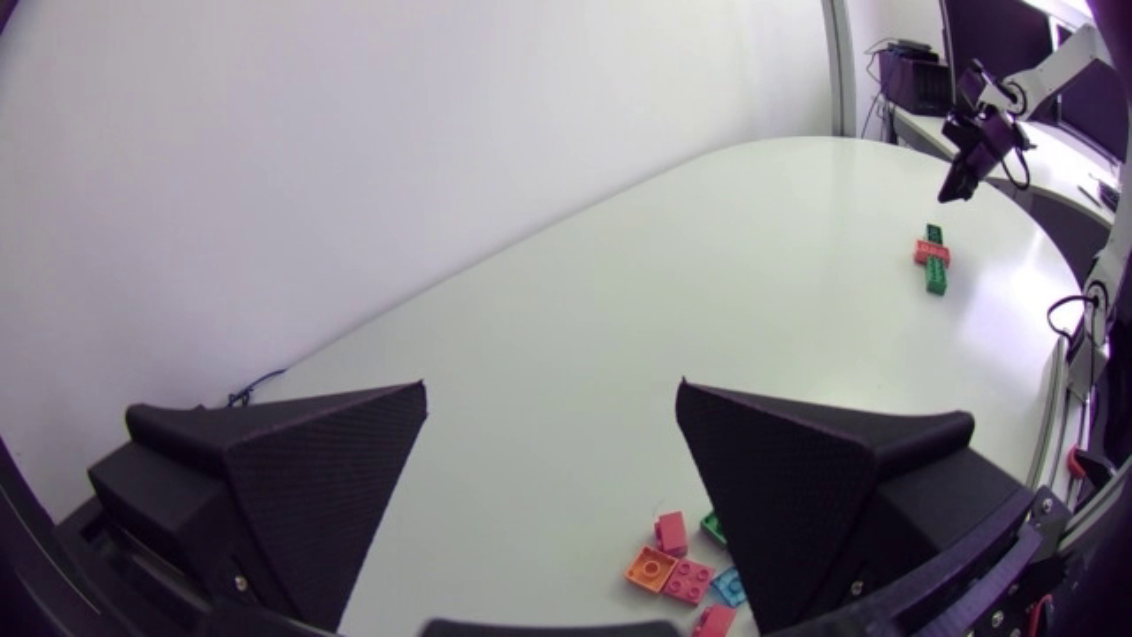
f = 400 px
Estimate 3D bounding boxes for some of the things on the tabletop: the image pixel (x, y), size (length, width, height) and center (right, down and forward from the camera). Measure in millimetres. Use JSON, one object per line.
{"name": "orange toy brick", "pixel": [651, 568], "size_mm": [32, 30, 21], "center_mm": [71, 204, 275]}

